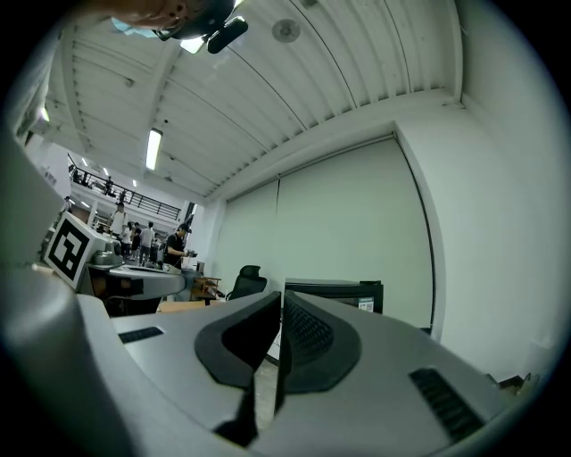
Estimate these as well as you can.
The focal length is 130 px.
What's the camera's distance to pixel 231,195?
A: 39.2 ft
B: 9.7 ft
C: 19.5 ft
B
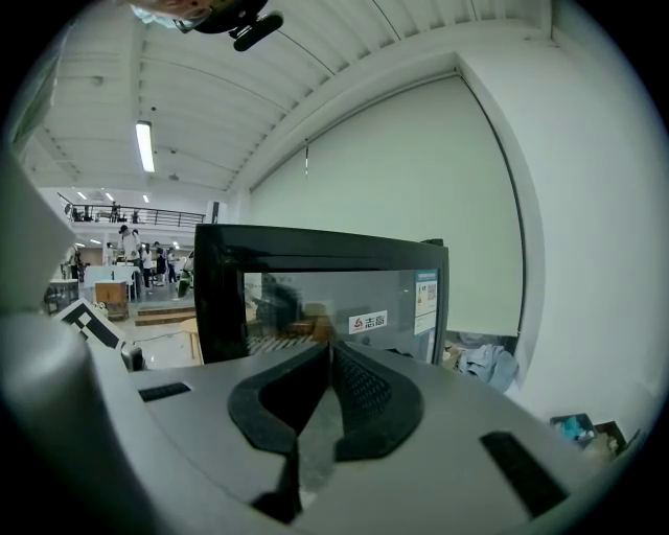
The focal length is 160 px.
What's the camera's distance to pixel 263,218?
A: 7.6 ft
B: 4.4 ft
A
